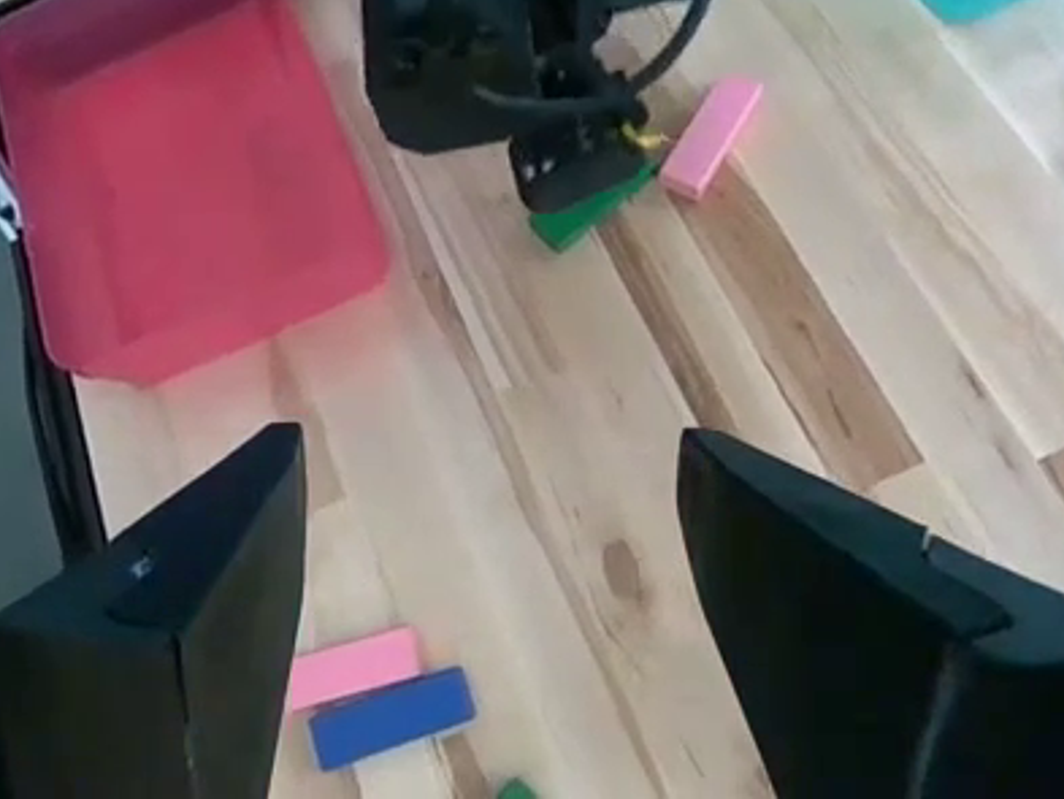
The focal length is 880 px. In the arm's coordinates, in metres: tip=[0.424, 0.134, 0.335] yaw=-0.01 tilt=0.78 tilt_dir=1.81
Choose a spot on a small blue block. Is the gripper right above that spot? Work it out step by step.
Small blue block: at (426, 705)
Where the gripper would land: (628, 617)
Error right in the picture ~ -0.095 m
Error up in the picture ~ -0.039 m
Picture right, in the arm's axes = (cos(yaw), sin(yaw)) = (cos(-0.01), sin(-0.01)) = (1.000, -0.010)
Picture up, in the arm's axes = (-sin(yaw), cos(yaw)) = (0.010, 1.000)
Move = error right * picture right + error up * picture up = -0.095 * (1.000, -0.010) + (-0.039) * (0.010, 1.000) = (-0.095, -0.038) m
Target = tip + move = (0.424, 0.134) + (-0.095, -0.038) = (0.329, 0.096) m
Distance to move = sqrt((-0.095)**2 + (-0.038)**2) = 0.102 m
Lined up (within 0.02 m)? 0.102 >= 0.02, so no
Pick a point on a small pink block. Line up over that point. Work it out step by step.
Small pink block: at (707, 139)
Where the gripper would land: (628, 617)
Error right in the picture ~ 0.063 m
Error up in the picture ~ 0.252 m
Picture right, in the arm's axes = (cos(yaw), sin(yaw)) = (cos(-0.01), sin(-0.01)) = (1.000, -0.010)
Picture up, in the arm's axes = (-sin(yaw), cos(yaw)) = (0.010, 1.000)
Move = error right * picture right + error up * picture up = 0.063 * (1.000, -0.010) + 0.252 * (0.010, 1.000) = (0.066, 0.251) m
Target = tip + move = (0.424, 0.134) + (0.066, 0.251) = (0.490, 0.385) m
Distance to move = sqrt(0.066**2 + 0.251**2) = 0.260 m
Lined up before the move (within 0.02 m)? 0.260 >= 0.02, so no
